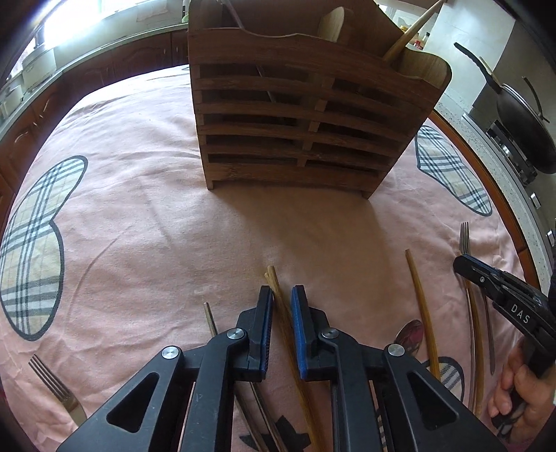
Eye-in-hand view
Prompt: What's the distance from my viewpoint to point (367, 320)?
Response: Close to 123 millimetres.

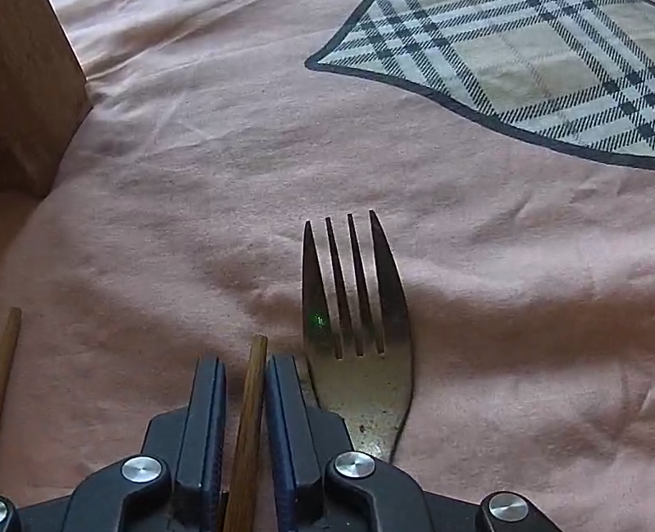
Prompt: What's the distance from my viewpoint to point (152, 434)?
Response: Close to 90 millimetres.

